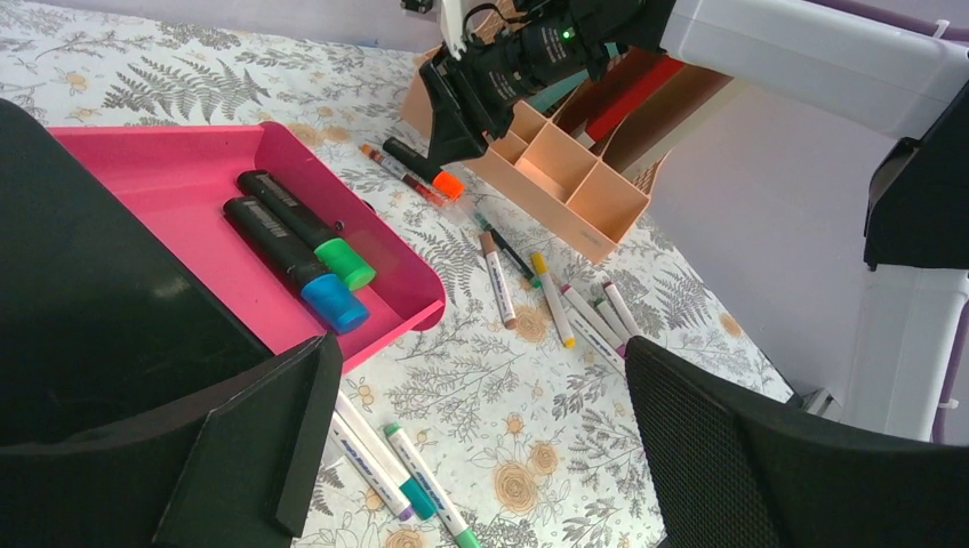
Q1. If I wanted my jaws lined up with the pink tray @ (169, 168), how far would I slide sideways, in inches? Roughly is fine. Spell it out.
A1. Seven inches to the left.

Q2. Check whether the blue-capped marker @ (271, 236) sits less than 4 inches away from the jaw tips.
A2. No.

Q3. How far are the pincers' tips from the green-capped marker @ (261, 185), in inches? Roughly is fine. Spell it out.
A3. Nine inches.

